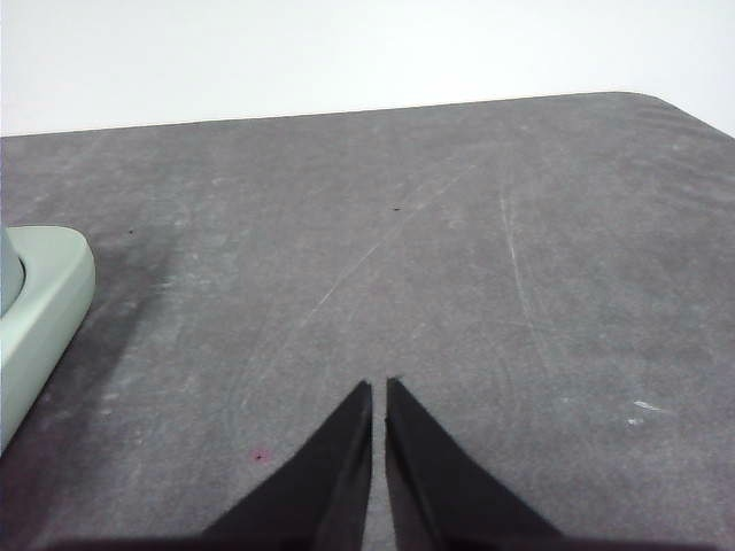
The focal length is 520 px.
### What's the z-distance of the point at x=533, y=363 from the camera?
Roughly 0.296 m from the viewpoint.

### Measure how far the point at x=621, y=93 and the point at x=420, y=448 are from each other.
About 0.769 m.

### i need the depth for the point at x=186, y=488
Somewhere near 0.237 m.

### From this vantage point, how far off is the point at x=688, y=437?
0.250 m, roughly.

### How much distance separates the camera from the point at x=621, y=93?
Roughly 0.722 m.

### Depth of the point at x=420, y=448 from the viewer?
Approximately 0.088 m.

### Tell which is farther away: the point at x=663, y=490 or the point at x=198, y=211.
The more distant is the point at x=198, y=211.

